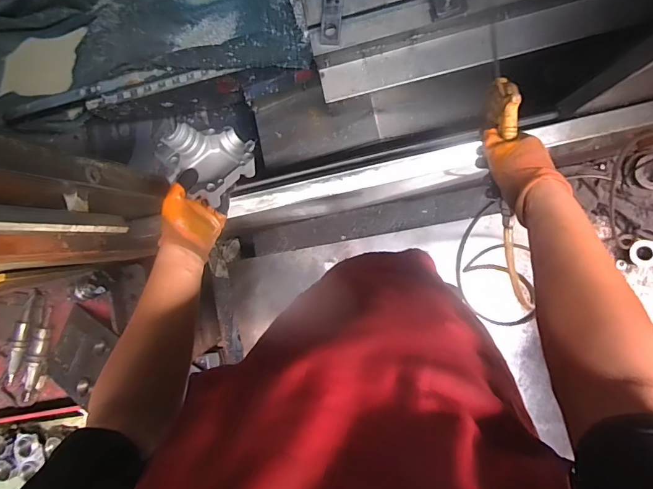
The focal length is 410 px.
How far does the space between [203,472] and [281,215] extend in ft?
4.230

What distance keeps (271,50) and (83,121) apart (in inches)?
23.86

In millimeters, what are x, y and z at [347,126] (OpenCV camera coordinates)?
(56, -320, 1087)

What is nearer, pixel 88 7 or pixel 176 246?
pixel 176 246

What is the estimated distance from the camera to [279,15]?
0.943 m

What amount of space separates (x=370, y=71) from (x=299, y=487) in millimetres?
844

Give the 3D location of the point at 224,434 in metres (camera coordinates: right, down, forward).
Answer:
(-0.072, 0.133, 0.294)

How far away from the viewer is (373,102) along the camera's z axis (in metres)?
1.060

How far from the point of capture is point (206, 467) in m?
0.269

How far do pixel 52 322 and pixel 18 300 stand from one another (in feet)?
0.472

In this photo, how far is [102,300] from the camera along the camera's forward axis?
110.5cm

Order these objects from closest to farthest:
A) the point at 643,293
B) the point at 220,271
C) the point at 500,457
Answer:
1. the point at 500,457
2. the point at 643,293
3. the point at 220,271

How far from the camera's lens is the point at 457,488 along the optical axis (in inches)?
9.87

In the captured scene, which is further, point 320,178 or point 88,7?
point 88,7

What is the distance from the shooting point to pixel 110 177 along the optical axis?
688 millimetres

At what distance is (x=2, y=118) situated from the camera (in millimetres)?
985

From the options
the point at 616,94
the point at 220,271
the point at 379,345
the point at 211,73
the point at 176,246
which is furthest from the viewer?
the point at 220,271

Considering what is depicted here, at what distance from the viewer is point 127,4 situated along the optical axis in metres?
1.030

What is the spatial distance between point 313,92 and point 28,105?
750 millimetres

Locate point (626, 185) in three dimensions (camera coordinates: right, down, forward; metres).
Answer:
(0.994, -0.200, 1.390)

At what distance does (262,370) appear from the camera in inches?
14.00

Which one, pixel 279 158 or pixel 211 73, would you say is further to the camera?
pixel 279 158

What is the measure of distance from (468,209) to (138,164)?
1.153 metres
